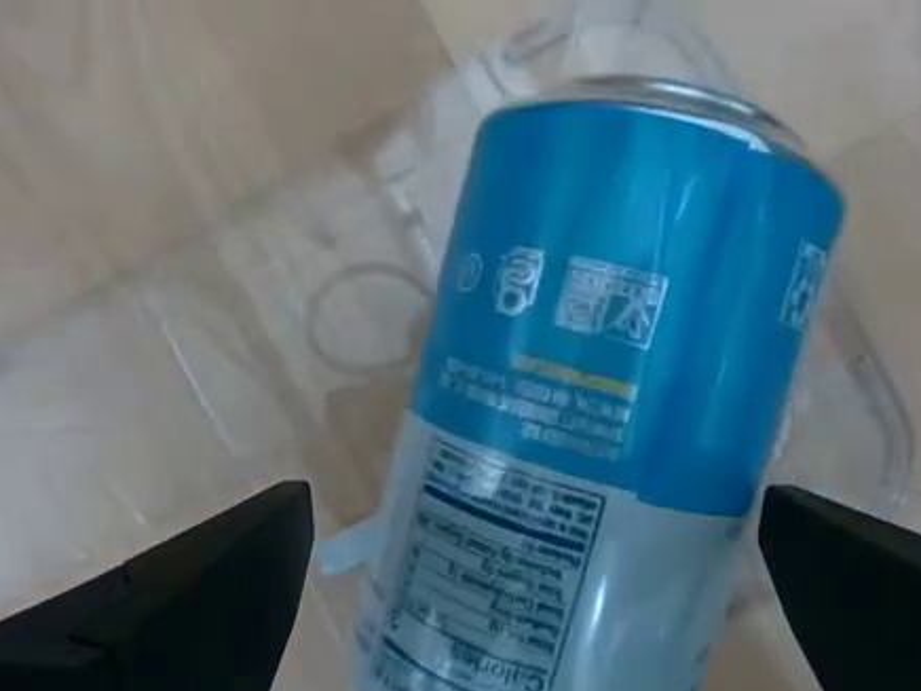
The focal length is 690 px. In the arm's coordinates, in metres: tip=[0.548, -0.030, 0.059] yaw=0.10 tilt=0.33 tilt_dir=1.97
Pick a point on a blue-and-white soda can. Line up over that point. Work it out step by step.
Blue-and-white soda can: pixel (619, 360)
Going straight down, the gripper lands at: (544, 499)
Error right in the picture ≈ 0.010 m
Error up in the picture ≈ 0.022 m
Picture right, in the arm's axes = (cos(yaw), sin(yaw)) = (cos(0.10), sin(0.10)) = (0.995, 0.100)
Picture up, in the arm's axes = (-sin(yaw), cos(yaw)) = (-0.100, 0.995)
Move = error right * picture right + error up * picture up = 0.010 * (0.995, 0.100) + 0.022 * (-0.100, 0.995) = (0.008, 0.023) m
New position = tip + move = (0.548, -0.030) + (0.008, 0.023) = (0.556, -0.007) m
Length of the move = sqrt(0.008^2 + 0.023^2) = 0.024 m
Lined up already (within 0.02 m)? 0.024 >= 0.02, so no
